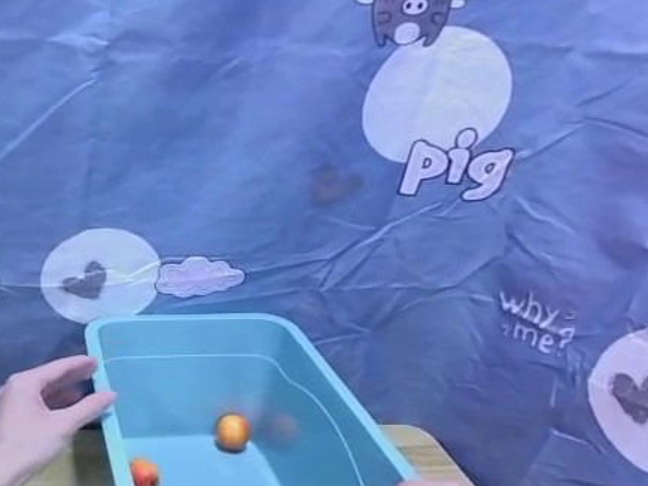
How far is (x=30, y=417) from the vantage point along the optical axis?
1.570 ft

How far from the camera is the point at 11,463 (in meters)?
0.449

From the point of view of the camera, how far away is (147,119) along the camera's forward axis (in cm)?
63.0

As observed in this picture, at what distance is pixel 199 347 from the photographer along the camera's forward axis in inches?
29.43

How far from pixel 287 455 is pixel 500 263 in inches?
12.74

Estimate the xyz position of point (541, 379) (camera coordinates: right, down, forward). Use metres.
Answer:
(0.199, 0.150, 0.782)

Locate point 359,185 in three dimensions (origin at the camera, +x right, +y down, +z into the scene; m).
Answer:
(0.030, -0.062, 0.739)

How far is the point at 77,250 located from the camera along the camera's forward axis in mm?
669

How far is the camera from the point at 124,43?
579mm

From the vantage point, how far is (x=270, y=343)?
0.760m

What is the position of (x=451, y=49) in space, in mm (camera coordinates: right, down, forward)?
(103, -190, 708)

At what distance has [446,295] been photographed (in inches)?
32.59

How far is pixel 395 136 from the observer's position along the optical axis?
0.737 m
